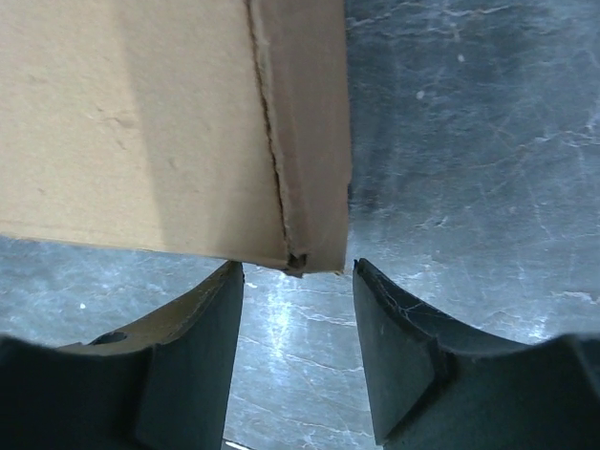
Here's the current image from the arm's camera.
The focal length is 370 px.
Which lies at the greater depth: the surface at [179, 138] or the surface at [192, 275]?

surface at [192, 275]

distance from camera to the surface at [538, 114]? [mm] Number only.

116

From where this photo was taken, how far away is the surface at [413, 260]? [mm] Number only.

160

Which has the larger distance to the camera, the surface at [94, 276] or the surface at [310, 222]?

surface at [94, 276]

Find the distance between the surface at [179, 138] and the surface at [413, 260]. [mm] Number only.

106

